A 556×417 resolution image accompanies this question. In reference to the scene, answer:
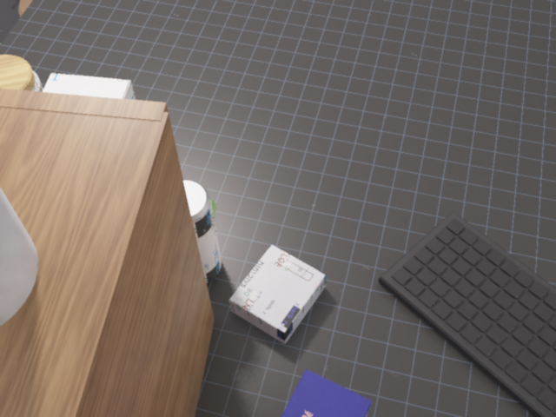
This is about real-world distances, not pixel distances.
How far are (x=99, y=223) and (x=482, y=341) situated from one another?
0.45 meters

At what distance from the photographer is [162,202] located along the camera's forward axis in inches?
18.65

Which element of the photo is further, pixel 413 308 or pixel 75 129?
pixel 413 308

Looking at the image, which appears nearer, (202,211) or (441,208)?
(202,211)

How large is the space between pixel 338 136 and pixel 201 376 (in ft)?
1.20

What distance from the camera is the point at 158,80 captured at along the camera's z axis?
0.95 m

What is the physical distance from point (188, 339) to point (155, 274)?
0.501ft

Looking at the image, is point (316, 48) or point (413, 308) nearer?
point (413, 308)

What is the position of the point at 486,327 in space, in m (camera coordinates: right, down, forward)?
(0.219, 0.125, 0.709)

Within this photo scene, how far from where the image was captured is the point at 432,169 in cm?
85.0

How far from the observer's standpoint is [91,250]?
0.40m

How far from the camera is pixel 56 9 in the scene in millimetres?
1042

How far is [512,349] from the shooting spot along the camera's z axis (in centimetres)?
69.4

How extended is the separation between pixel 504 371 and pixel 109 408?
0.44 m

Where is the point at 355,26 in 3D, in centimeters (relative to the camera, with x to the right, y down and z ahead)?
(11.6, -27.2, 100.6)

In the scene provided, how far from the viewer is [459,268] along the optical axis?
0.75 meters

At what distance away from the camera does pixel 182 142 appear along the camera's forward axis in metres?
0.88
